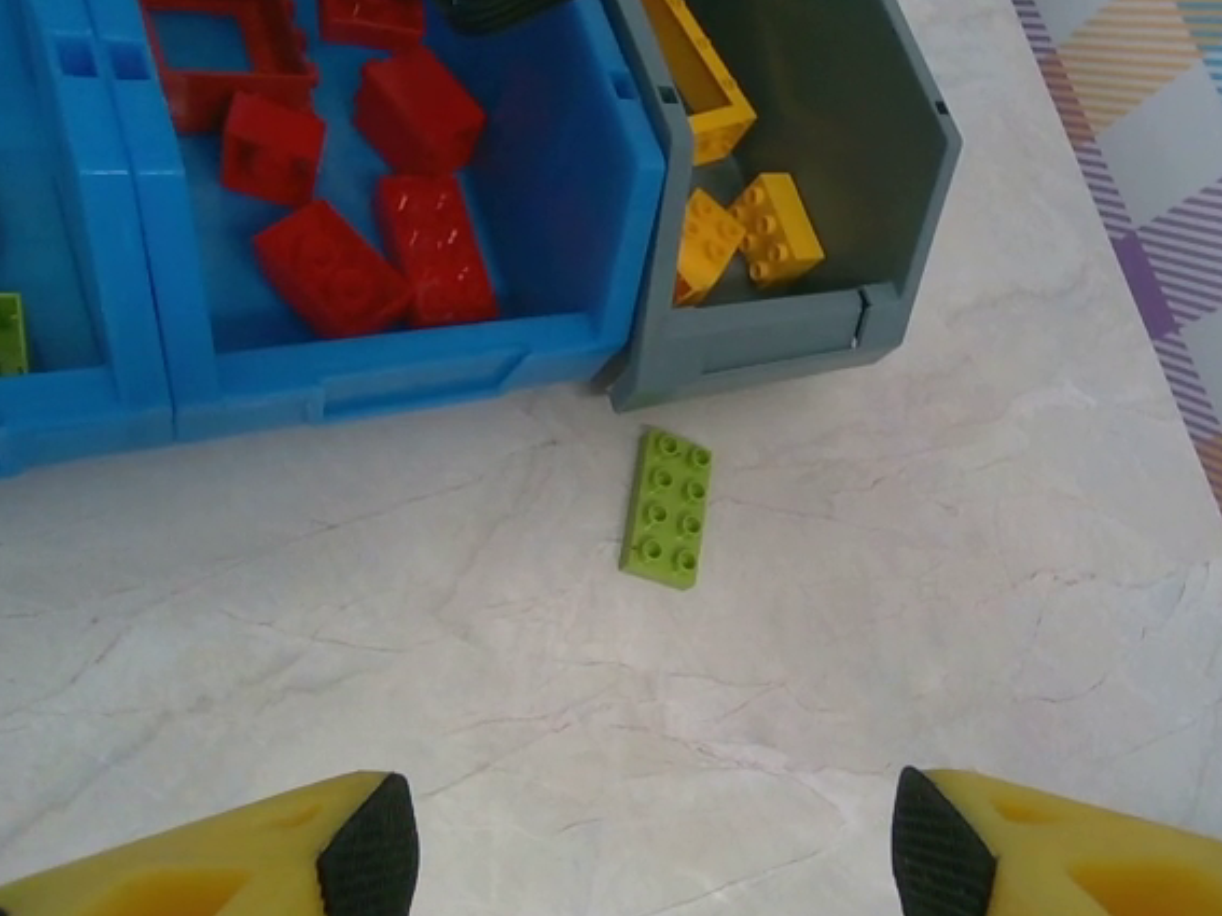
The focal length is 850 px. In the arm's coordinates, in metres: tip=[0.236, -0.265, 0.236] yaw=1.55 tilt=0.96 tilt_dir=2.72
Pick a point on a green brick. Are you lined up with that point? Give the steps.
Green brick: at (662, 548)
Spot straight below the gripper: (321, 841)
Gap right in the picture ≈ 0.114 m
Gap up in the picture ≈ 0.111 m
Picture right, in the arm's axes = (cos(yaw), sin(yaw)) = (cos(1.55), sin(1.55)) = (0.021, 1.000)
Picture up, in the arm's axes = (-sin(yaw), cos(yaw)) = (-1.000, 0.021)
Move = gap right × picture right + gap up × picture up = 0.114 × (0.021, 1.000) + 0.111 × (-1.000, 0.021) = (-0.109, 0.116) m
New position = tip + move = (0.236, -0.265) + (-0.109, 0.116) = (0.127, -0.149) m
Distance to move = √((-0.109)² + 0.116²) = 0.159 m
Lined up (within 0.02 m)? 0.159 ≥ 0.02, so no
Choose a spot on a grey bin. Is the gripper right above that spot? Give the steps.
Grey bin: at (820, 50)
Spot straight below the gripper: (321, 841)
Gap right in the picture ≈ 0.159 m
Gap up in the picture ≈ 0.341 m
Picture right, in the arm's axes = (cos(yaw), sin(yaw)) = (cos(1.55), sin(1.55)) = (0.021, 1.000)
Picture up, in the arm's axes = (-sin(yaw), cos(yaw)) = (-1.000, 0.021)
Move = gap right × picture right + gap up × picture up = 0.159 × (0.021, 1.000) + 0.341 × (-1.000, 0.021) = (-0.338, 0.166) m
New position = tip + move = (0.236, -0.265) + (-0.338, 0.166) = (-0.102, -0.099) m
Distance to move = √((-0.338)² + 0.166²) = 0.377 m
Lined up (within 0.02 m)? 0.377 ≥ 0.02, so no
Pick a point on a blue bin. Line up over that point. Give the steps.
Blue bin: at (561, 182)
Spot straight below the gripper: (321, 841)
Gap right in the picture ≈ 0.040 m
Gap up in the picture ≈ 0.224 m
Picture right, in the arm's axes = (cos(yaw), sin(yaw)) = (cos(1.55), sin(1.55)) = (0.021, 1.000)
Picture up, in the arm's axes = (-sin(yaw), cos(yaw)) = (-1.000, 0.021)
Move = gap right × picture right + gap up × picture up = 0.040 × (0.021, 1.000) + 0.224 × (-1.000, 0.021) = (-0.223, 0.045) m
New position = tip + move = (0.236, -0.265) + (-0.223, 0.045) = (0.013, -0.220) m
Distance to move = √((-0.223)² + 0.045²) = 0.227 m
Lined up before the move (within 0.02 m)? 0.227 ≥ 0.02, so no
